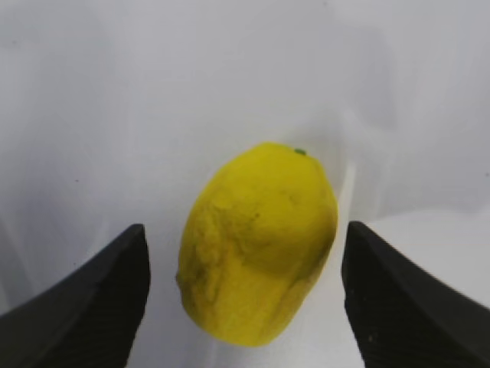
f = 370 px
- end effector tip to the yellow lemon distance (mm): 13
